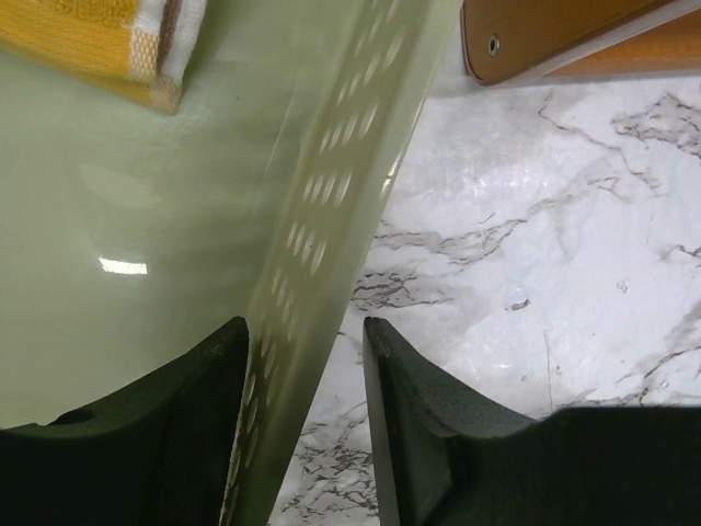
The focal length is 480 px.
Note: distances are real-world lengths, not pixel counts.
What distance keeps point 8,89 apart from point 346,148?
10.9cm

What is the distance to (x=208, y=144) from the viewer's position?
0.156 meters

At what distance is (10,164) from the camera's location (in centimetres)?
14.3

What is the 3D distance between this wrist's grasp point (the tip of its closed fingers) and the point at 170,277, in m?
0.051

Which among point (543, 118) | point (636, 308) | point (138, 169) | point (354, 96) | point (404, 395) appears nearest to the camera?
point (404, 395)

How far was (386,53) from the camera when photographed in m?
0.109

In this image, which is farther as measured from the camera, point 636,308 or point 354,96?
point 636,308

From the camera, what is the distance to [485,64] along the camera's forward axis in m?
0.159

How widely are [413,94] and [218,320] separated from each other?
4.23 inches

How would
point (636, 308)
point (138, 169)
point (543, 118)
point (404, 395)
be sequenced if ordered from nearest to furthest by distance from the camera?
1. point (404, 395)
2. point (138, 169)
3. point (543, 118)
4. point (636, 308)

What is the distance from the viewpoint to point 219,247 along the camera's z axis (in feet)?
0.530

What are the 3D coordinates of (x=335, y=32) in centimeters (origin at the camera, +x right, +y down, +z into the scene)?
(-0.5, -7.7, 15.8)

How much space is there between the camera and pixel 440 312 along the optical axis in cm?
18.4

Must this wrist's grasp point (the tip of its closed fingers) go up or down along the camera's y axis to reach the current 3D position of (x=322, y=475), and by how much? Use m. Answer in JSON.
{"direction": "down", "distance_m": 0.062}

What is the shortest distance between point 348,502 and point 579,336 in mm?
115

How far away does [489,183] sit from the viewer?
18.0cm

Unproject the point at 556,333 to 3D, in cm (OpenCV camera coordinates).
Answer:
(8.3, 2.9, 19.6)

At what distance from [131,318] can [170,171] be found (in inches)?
2.04

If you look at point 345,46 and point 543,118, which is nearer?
point 345,46

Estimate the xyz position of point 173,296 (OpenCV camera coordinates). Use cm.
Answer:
(-6.1, 1.2, 16.1)

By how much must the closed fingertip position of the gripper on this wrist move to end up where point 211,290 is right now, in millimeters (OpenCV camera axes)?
(-34, -11, 15)

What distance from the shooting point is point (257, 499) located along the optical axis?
102mm

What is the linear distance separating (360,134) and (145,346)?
0.108 m

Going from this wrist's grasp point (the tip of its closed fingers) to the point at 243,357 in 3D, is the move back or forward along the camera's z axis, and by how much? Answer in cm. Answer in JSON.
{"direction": "back", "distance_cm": 2.6}

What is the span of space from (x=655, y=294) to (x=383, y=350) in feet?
0.495

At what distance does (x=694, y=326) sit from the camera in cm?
21.0

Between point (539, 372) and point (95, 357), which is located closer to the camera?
point (95, 357)
